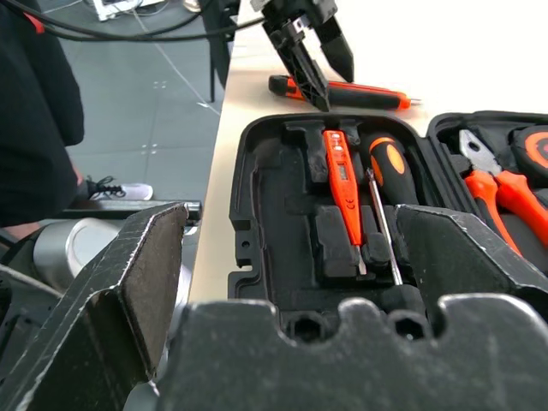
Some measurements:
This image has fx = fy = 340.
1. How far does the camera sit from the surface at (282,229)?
approx. 23.3 centimeters
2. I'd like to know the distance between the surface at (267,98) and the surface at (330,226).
approx. 17.4 centimeters
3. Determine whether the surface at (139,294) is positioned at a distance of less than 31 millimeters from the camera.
no
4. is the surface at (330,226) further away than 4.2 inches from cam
yes
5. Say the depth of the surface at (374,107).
approx. 31.5 centimeters
